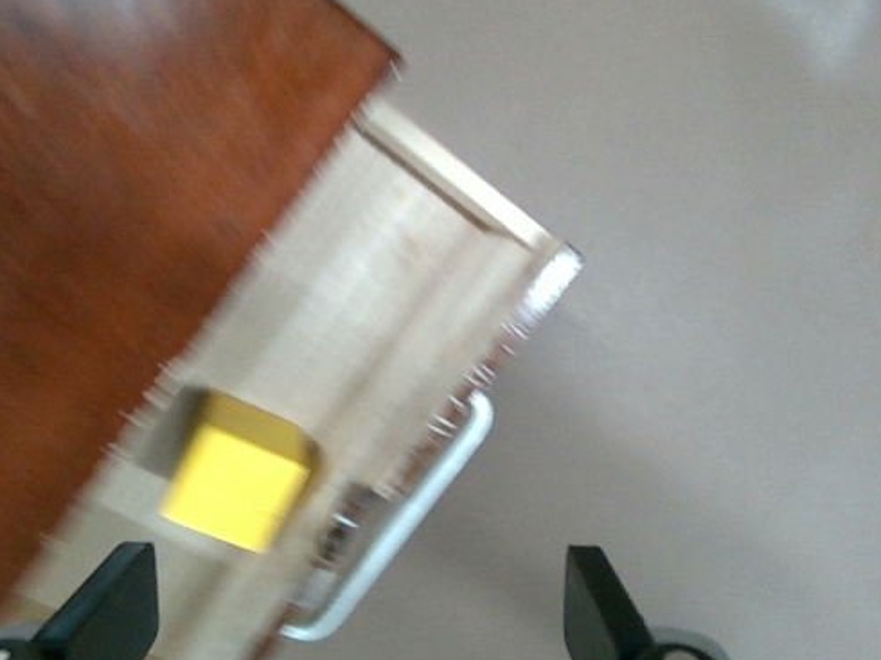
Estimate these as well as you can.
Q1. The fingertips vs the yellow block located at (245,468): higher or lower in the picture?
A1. lower

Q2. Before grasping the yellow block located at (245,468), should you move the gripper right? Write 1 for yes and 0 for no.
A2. 0

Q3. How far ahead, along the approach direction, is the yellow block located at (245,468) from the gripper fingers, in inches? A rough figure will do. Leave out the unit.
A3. 6

